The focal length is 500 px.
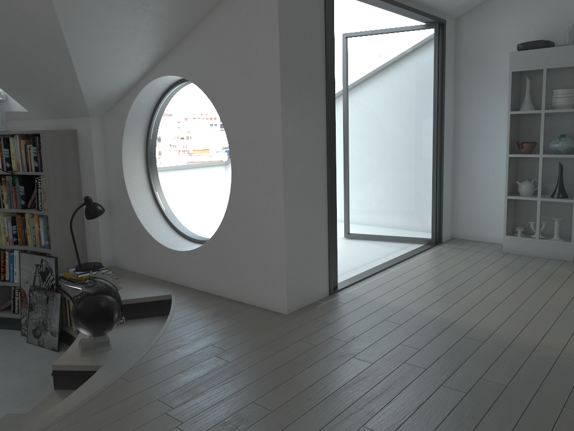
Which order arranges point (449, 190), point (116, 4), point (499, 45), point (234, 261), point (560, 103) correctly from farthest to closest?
point (560, 103) > point (449, 190) > point (499, 45) > point (234, 261) > point (116, 4)

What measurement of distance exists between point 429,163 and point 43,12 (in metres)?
25.1

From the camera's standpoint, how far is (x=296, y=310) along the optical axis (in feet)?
11.9

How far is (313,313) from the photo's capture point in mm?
3550

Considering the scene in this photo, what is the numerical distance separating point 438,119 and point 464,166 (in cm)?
67

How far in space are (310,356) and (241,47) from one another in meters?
2.12

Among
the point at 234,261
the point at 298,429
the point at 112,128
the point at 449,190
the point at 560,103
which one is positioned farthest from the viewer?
the point at 560,103

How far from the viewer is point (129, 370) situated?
277 cm

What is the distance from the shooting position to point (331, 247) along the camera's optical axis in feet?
12.8

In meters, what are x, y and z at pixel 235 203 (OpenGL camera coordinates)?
(-0.39, -0.03, -3.73)

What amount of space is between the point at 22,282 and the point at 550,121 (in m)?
25.0

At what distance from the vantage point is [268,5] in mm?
3292

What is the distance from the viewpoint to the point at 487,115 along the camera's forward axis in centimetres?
539

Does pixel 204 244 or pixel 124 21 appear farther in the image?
pixel 204 244

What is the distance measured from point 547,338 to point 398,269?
5.52 ft

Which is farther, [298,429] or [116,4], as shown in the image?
[116,4]

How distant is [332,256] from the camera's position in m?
3.91

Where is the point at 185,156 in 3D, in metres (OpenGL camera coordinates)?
(-6.54, 2.85, -31.96)

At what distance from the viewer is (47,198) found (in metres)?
4.68

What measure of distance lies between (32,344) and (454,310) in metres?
3.93

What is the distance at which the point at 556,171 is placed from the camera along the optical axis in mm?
24133

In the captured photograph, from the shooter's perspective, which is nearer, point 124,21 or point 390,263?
point 124,21

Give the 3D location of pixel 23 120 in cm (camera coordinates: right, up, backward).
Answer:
(-276, 83, -521)
